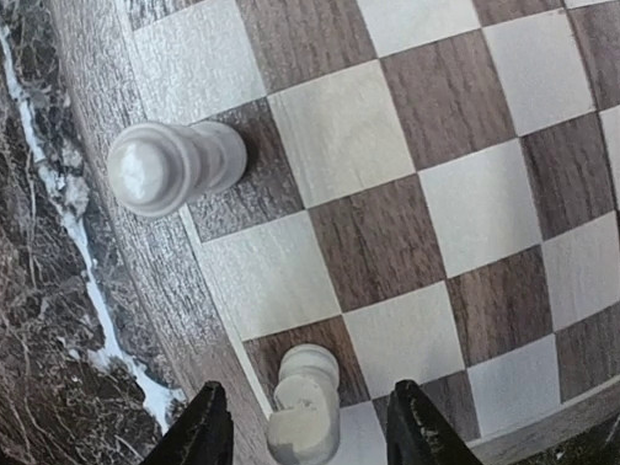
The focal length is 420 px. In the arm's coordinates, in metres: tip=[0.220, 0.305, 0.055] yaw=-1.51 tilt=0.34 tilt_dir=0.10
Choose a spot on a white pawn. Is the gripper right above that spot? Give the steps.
White pawn: at (162, 167)
Spot straight below the gripper: (309, 401)
Error right in the picture ≈ -0.021 m
Error up in the picture ≈ 0.058 m
Picture right, in the arm's axes = (cos(yaw), sin(yaw)) = (cos(-1.51), sin(-1.51)) = (0.061, -0.998)
Picture up, in the arm's axes = (-sin(yaw), cos(yaw)) = (0.998, 0.061)
Move = error right × picture right + error up × picture up = -0.021 × (0.061, -0.998) + 0.058 × (0.998, 0.061) = (0.057, 0.024) m
Target = tip + move = (0.220, 0.305) + (0.057, 0.024) = (0.277, 0.329) m
Distance to move = √(0.057² + 0.024²) = 0.062 m
Lined up (within 0.02 m)? 0.062 ≥ 0.02, so no
